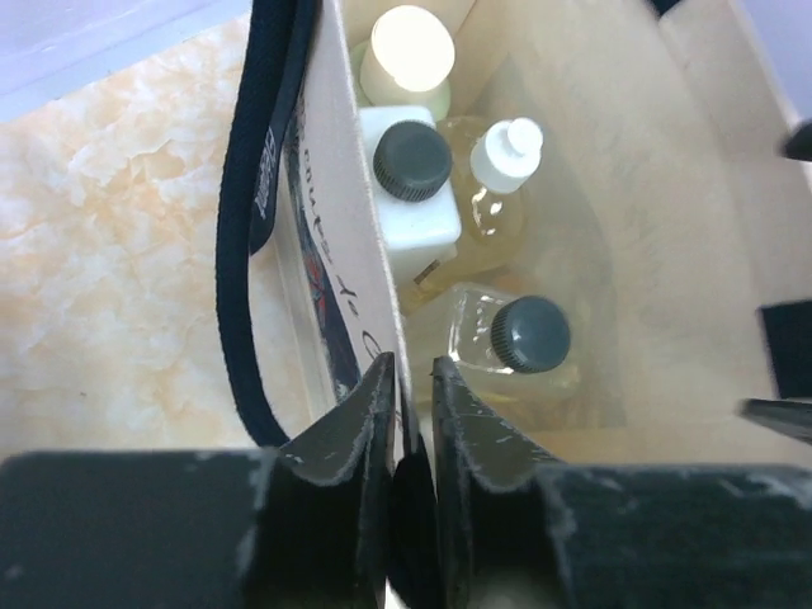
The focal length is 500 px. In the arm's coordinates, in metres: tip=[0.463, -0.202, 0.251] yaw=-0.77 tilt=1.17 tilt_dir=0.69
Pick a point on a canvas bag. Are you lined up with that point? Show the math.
Canvas bag: at (652, 234)
Spot straight below the gripper: (341, 418)
Gap right in the picture ≈ 0.130 m
Gap up in the picture ≈ 0.079 m
Picture right, in the arm's axes = (cos(yaw), sin(yaw)) = (cos(-0.77), sin(-0.77)) = (0.718, -0.696)
Picture up, in the arm's axes = (-sin(yaw), cos(yaw)) = (0.696, 0.718)
Move = gap right × picture right + gap up × picture up = 0.130 × (0.718, -0.696) + 0.079 × (0.696, 0.718) = (0.148, -0.034) m
New position = tip + move = (0.463, -0.202) + (0.148, -0.034) = (0.611, -0.236) m
Distance to move = √(0.148² + (-0.034)²) = 0.152 m
Lined up (within 0.02 m)? 0.152 ≥ 0.02, so no
